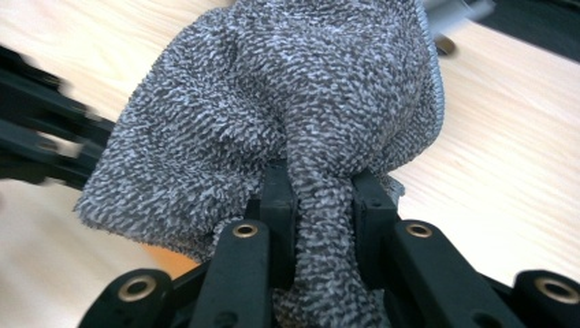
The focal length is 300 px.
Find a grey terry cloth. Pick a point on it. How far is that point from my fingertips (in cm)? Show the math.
Where the fingertips would meet: pixel (312, 181), depth ~ 11.2 cm
Grey terry cloth: pixel (298, 81), depth ~ 8.7 cm
Forward = object depth - fingertip depth = 8.7 - 11.2 = -2.5 cm
Right of the fingertips ~ -0.6 cm
Down from the fingertips ~ -3.1 cm
Straight-line distance = sqrt(forward**2 + right**2 + down**2) = sqrt((-2.5)**2 + (-0.6)**2 + (-3.1)**2) = 4.0 cm
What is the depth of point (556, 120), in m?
0.323
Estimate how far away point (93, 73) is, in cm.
30.9
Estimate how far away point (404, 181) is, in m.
0.267
